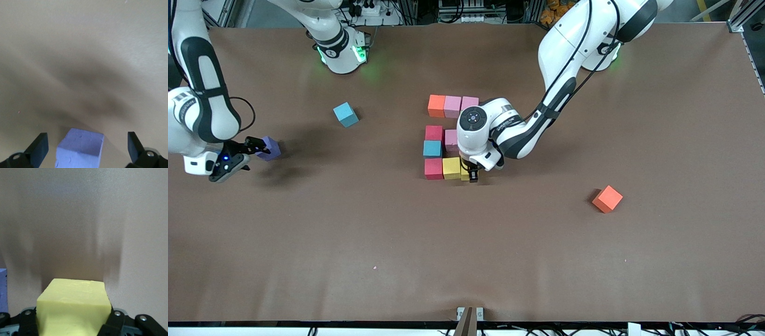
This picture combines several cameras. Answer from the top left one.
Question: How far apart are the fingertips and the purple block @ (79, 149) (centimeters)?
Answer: I estimate 3.9 cm.

